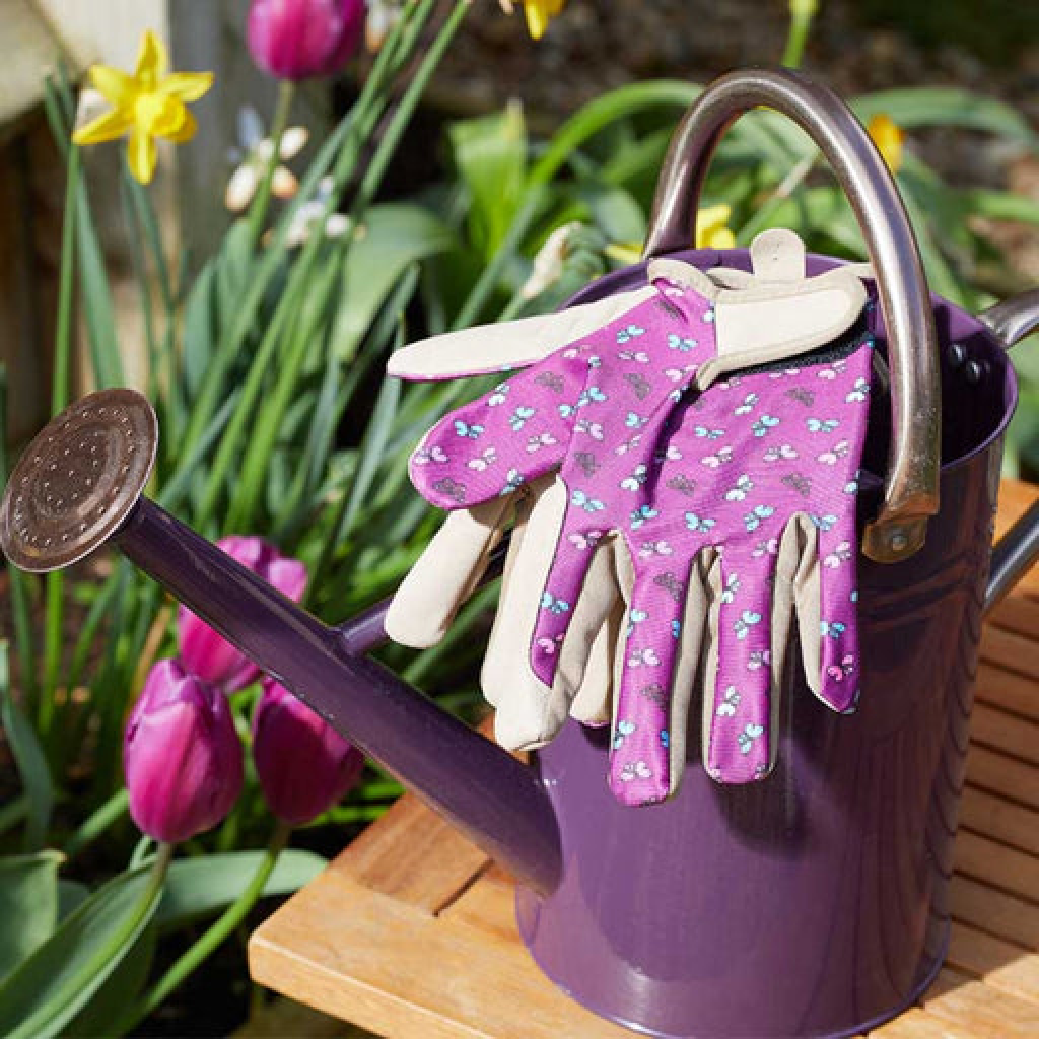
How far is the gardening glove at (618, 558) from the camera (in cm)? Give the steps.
Opposite edges: (654, 259), (654, 804)
Physical size: about 25.2 cm
Size in pixels = 804 - 259 = 545 px
Focal length: about 1810 px
Depth = focal length * physical size / size in pixels = 1810 * 25.2 / 545 = 83.7 cm
